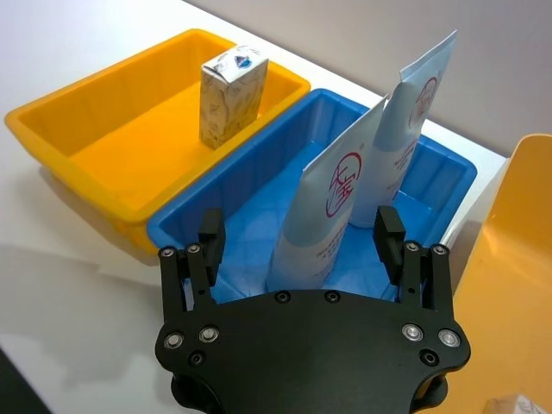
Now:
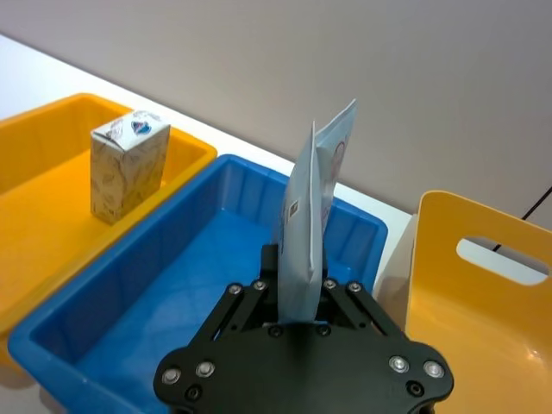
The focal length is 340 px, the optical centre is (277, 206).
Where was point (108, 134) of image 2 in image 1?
[215, 68]
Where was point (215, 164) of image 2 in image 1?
[307, 98]
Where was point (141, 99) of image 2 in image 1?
[245, 33]
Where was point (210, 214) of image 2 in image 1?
[300, 145]
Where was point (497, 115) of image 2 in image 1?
out of view
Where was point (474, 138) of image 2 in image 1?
out of view
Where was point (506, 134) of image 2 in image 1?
out of view
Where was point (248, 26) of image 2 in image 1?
out of view
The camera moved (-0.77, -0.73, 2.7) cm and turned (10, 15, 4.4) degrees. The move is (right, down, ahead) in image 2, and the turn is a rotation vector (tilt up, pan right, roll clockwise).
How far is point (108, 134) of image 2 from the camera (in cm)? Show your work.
Same point in image 1: (215, 68)
Lens distortion: small
Corrected for the turn = (215, 68) rotated by (-10, -15, -4.4) degrees = (113, 133)
Disparity in x = 113 - 108 = 5 px, too small to triangulate
Estimated depth ≈ 27.0 cm
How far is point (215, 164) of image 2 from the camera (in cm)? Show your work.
Same point in image 1: (307, 98)
Lens distortion: small
Corrected for the turn = (307, 98) rotated by (-10, -15, -4.4) degrees = (212, 161)
Disparity in x = 212 - 215 = -3 px, too small to triangulate
Estimated depth ≈ 33.7 cm
